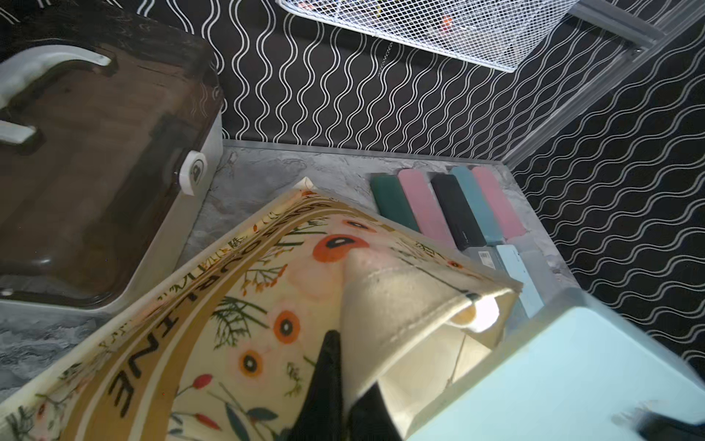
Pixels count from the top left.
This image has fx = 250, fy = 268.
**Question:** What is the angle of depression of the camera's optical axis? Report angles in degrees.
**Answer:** 54 degrees

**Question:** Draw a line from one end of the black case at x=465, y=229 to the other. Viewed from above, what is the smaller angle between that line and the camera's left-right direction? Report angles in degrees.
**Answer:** 75 degrees

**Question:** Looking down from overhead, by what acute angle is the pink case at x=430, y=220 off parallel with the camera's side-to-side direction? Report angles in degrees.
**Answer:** 72 degrees

